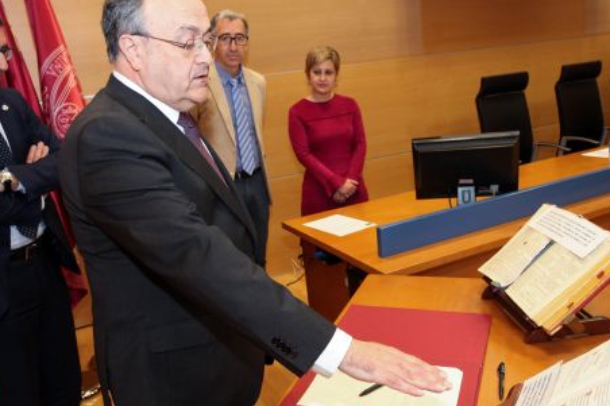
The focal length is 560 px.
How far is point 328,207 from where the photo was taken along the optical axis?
11.3 feet

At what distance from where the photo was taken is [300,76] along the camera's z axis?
4.13 metres

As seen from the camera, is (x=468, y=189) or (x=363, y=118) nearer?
(x=468, y=189)

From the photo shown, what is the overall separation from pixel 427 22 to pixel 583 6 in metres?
1.83

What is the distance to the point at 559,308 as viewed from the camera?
129cm

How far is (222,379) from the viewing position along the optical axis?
117cm

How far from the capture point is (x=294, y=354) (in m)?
0.95

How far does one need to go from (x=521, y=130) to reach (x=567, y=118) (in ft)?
1.53

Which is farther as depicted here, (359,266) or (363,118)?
(363,118)

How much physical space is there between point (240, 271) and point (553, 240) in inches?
34.7

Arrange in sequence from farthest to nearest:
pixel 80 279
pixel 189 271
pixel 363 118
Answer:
pixel 363 118
pixel 80 279
pixel 189 271

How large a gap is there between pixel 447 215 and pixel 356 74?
237cm

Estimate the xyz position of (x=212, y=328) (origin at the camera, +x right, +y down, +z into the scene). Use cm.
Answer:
(-19, 26, 114)

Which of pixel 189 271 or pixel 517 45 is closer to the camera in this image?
pixel 189 271

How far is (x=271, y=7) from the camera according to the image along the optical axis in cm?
400

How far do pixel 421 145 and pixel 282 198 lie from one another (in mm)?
2034

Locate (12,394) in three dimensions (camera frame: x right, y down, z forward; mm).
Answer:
(-977, 641, 1819)

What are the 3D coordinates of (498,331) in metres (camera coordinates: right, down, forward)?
(0.50, 0.33, 1.43)

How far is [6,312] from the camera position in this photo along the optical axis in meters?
1.77

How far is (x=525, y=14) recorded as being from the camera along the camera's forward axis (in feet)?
16.8

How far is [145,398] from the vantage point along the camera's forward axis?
1128mm

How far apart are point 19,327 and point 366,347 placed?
1.38 metres

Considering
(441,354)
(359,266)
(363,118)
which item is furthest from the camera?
(363,118)
